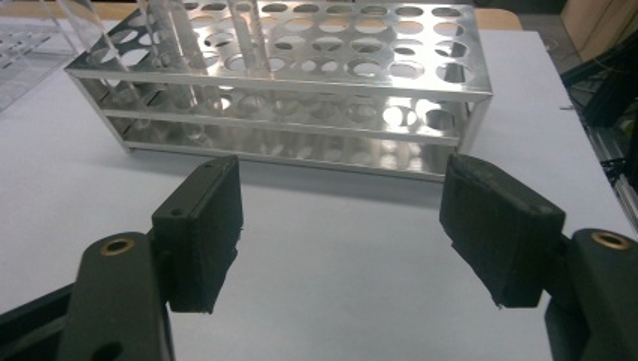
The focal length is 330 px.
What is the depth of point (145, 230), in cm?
20.5
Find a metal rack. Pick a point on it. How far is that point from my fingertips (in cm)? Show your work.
Where the fingertips would meet: at (344, 205), depth ≈ 11.2 cm
Metal rack: at (322, 84), depth ≈ 16.9 cm
Forward = object depth − fingertip depth = 16.9 − 11.2 = 5.7 cm
Right of the fingertips ≈ -0.7 cm
Down from the fingertips ≈ -5.8 cm
Total distance = √(forward² + right² + down²) = √(5.7² + (-0.7)² + (-5.8)²) = 8.2 cm
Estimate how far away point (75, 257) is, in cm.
19.6
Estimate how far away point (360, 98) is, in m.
0.178
